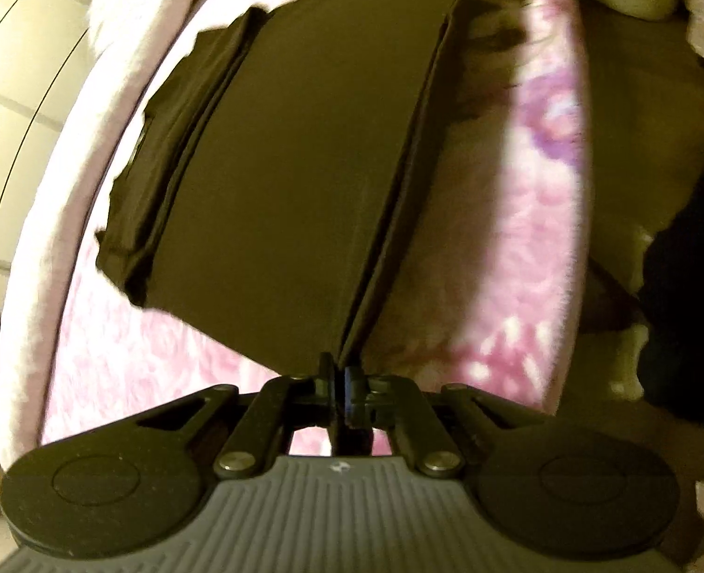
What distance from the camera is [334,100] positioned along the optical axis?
0.277 meters

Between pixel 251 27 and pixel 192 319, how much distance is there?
464 millimetres

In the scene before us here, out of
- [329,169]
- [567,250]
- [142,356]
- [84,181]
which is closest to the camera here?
[567,250]

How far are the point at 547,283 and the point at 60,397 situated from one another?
0.899 m

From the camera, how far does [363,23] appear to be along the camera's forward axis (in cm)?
28.7

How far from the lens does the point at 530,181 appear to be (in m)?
0.205

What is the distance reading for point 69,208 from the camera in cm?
57.0

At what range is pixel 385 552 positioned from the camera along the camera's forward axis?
0.138 ft

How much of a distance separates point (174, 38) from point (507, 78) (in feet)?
2.820

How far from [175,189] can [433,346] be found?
391 millimetres

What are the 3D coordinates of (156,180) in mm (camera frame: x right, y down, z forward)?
(-275, -149, 424)

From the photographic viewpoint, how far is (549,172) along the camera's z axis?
20.0 cm

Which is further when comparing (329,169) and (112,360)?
(112,360)

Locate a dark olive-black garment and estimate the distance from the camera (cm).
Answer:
(290, 175), 28.0 cm

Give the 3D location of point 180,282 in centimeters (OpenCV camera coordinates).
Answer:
(-18.7, -0.4, 35.0)

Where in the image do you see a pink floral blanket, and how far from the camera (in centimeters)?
(524,258), 19.8 centimeters

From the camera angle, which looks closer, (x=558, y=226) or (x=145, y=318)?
(x=558, y=226)

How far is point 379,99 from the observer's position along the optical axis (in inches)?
9.78

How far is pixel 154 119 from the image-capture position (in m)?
0.527
